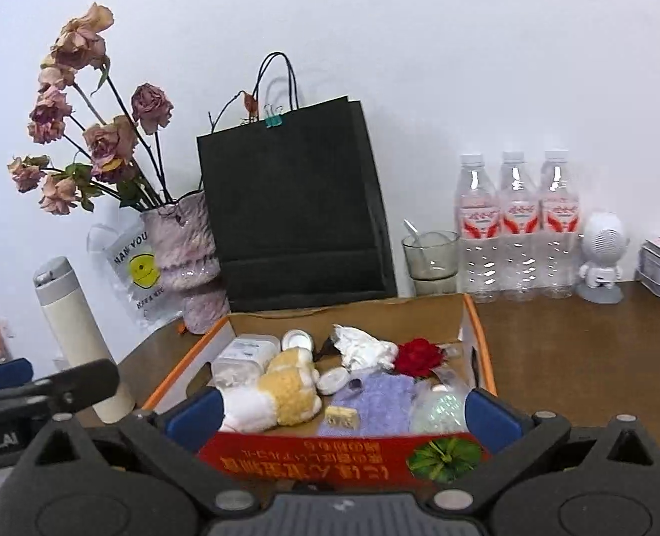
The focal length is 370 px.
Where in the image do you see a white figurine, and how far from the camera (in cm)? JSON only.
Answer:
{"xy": [602, 257], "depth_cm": 44.2}

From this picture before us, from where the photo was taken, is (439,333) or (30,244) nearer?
(439,333)

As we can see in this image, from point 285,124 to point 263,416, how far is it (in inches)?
14.42

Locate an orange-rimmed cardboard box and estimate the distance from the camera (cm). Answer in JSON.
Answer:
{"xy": [479, 338], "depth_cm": 33.0}

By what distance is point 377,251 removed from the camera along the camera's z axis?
19.02 inches

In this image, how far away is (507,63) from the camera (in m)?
0.442

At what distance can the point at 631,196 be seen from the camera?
44.8 centimetres

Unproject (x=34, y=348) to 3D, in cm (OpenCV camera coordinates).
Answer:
(-117.9, 28.1, 110.9)

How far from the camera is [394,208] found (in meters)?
0.576

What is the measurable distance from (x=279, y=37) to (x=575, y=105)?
0.469 m

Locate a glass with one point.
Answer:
[432,260]

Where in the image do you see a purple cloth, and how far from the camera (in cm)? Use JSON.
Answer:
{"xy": [379, 403], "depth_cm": 35.4}

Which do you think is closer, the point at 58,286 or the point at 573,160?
the point at 58,286

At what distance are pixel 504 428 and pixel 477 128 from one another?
503 mm

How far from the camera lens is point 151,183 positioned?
1.911 feet

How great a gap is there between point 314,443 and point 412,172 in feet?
1.397

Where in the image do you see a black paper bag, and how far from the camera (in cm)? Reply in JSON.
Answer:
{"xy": [294, 207], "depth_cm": 50.6}

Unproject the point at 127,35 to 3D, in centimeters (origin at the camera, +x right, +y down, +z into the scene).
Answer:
(-40.8, -47.9, 56.2)

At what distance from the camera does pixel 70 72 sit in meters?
0.410

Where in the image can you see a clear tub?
[244,358]

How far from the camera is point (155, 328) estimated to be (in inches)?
28.20

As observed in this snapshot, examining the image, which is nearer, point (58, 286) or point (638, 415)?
point (638, 415)

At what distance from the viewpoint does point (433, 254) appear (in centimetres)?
50.9
